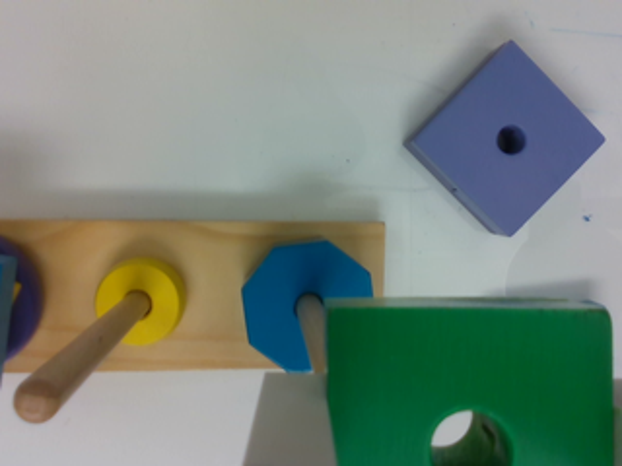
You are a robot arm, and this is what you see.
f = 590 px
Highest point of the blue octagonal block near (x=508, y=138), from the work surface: 2.9 cm
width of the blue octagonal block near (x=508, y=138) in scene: 8.1 cm
